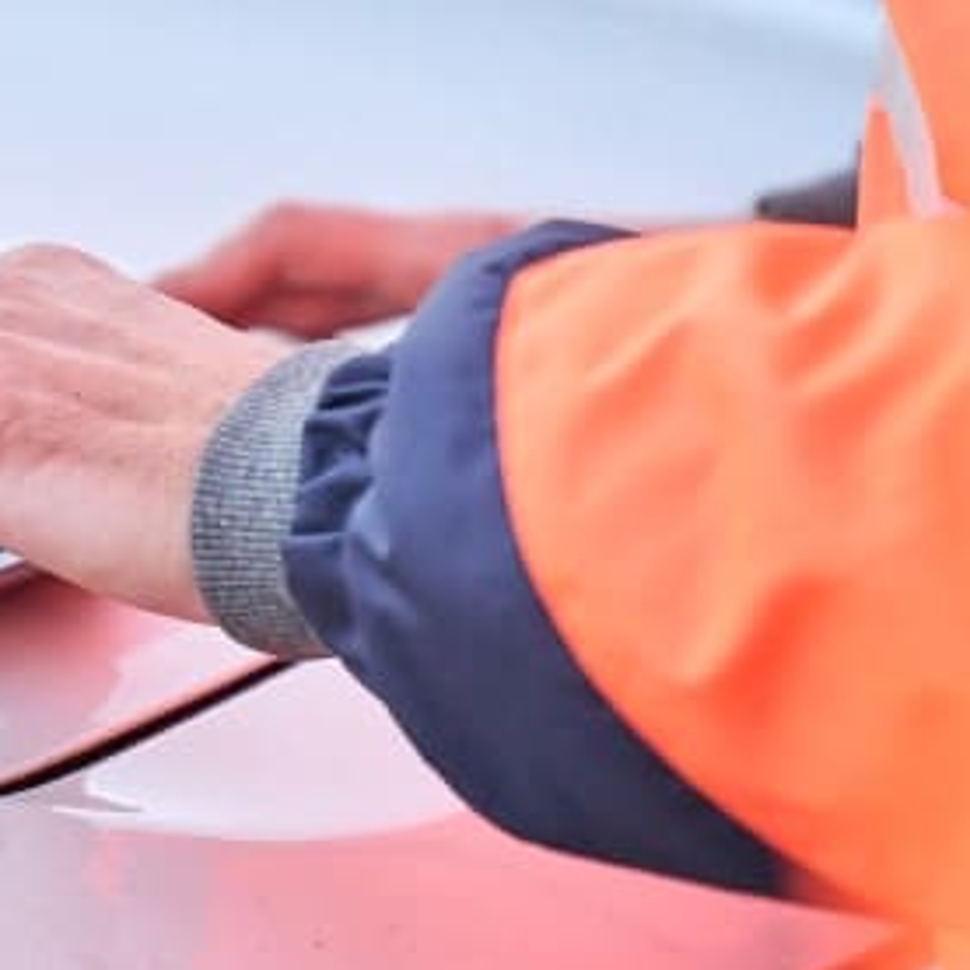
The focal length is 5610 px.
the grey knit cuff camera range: 1.27 m
